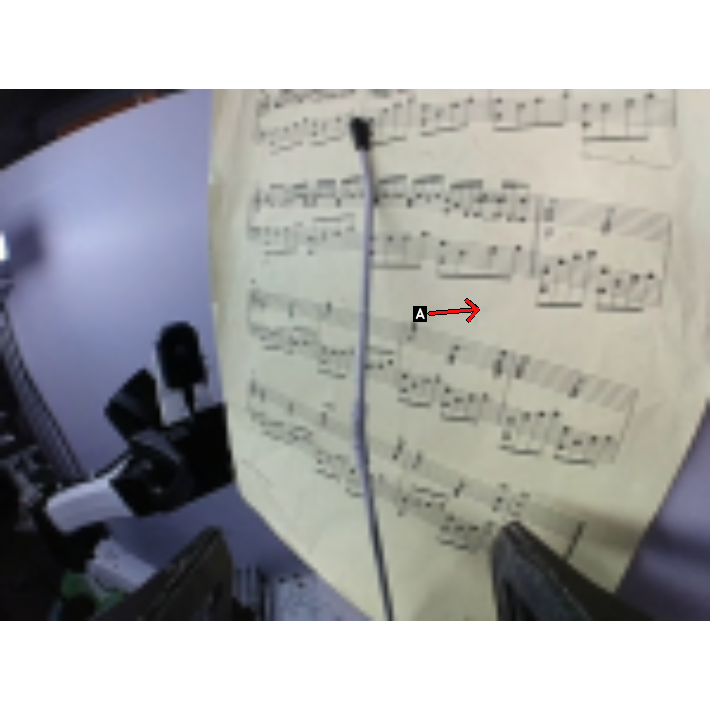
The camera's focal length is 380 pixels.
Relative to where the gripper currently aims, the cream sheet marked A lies 1.4 inches to the right and 2.0 inches up.
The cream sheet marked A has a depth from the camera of 4.3 inches.
